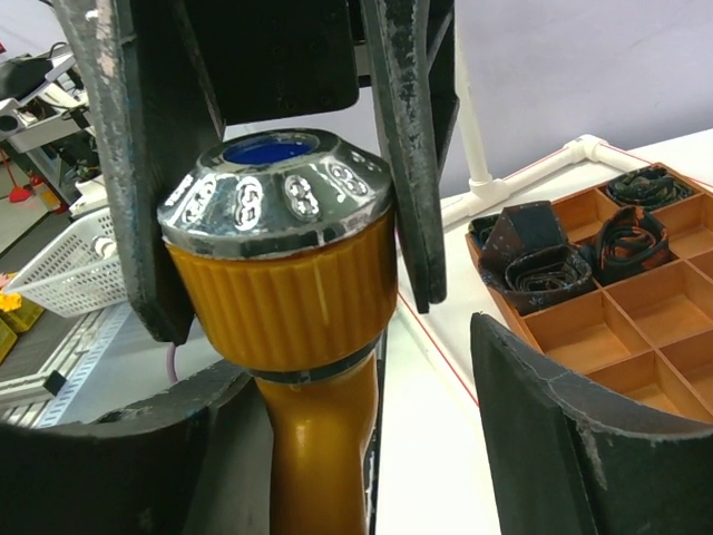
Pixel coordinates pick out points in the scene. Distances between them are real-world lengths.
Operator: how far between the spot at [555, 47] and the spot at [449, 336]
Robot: 44.1 centimeters
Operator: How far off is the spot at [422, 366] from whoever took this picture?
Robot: 52.0 centimeters
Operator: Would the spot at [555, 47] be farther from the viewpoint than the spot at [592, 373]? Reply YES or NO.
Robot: YES
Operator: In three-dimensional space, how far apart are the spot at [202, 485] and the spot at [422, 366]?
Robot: 46.6 centimeters
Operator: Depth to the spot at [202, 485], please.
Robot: 7.0 centimeters
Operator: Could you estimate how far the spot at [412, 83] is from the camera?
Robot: 8.2 centimeters
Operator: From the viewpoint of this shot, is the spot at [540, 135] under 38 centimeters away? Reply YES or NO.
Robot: NO
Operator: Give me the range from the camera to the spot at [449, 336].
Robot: 53.9 centimeters
